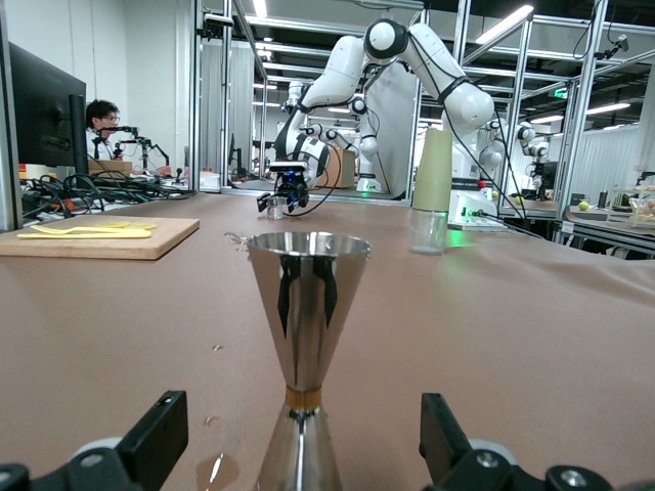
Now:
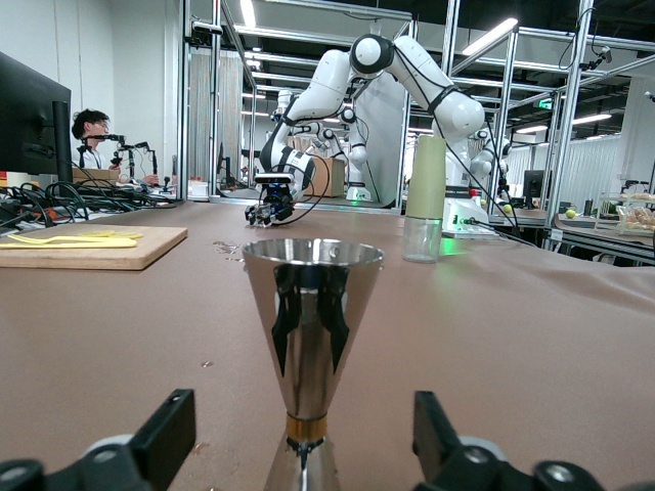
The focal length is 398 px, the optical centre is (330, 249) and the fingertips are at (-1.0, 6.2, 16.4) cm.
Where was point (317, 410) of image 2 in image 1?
[313, 383]
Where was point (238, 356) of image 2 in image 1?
[247, 340]
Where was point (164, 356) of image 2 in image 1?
[177, 340]
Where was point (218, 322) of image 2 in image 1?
[228, 309]
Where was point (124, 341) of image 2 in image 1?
[140, 326]
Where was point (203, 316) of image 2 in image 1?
[214, 304]
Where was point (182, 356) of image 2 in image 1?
[194, 340]
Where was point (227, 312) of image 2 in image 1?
[237, 300]
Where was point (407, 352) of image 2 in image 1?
[410, 341]
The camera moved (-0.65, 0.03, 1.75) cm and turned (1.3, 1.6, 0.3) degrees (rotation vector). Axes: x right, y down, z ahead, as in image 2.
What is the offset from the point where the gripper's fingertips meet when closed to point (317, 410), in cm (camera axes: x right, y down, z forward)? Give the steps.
In image 1: (313, 383)
Lens distortion: small
Corrected for the turn = (313, 383) rotated by (-1.3, -1.6, -0.3) degrees = (302, 393)
Disparity in y = 393 - 410 = -17 px
Pixels from centre = 393 - 249 = 144 px
Depth = (focal length * move down - pixels from centre * move ahead) / disparity = (398 * 0.03 - 144 * 1.75) / (-17) = (11.94 - 252) / (-17) = -240.06 / (-17) = 14.1 cm
Right of the camera = (x - centre x) * depth / focal length = (317 - 330) * 14.1 / 398 = -0.5 cm
Down from the camera = (y - centre y) * depth / focal length = (410 - 249) * 14.1 / 398 = 5.7 cm
Offset = (right, down, depth) - fingertips = (-0.5, 5.7, 14.1) - (-1.0, 6.2, 16.4) = (0.5, -0.5, -2.3) cm
Would the fingertips close on that exact spot? yes
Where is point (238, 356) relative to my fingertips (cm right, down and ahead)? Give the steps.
In image 1: (247, 340)
Lens distortion: small
Corrected for the turn = (247, 340) rotated by (-1.3, -1.6, -0.3) degrees = (235, 351)
Disparity in y = 351 - 356 = -5 px, too small to triangulate
Depth ~ 30.6 cm
Right of the camera = (x - centre x) * depth / focal length = (238 - 330) * 30.6 / 398 = -7.1 cm
Down from the camera = (y - centre y) * depth / focal length = (356 - 249) * 30.6 / 398 = 8.2 cm
Offset = (right, down, depth) - fingertips = (-7.1, 8.2, 30.6) - (-1.0, 6.2, 16.4) = (-6.1, 2.0, 14.2) cm
Would the fingertips close on that exact spot? no
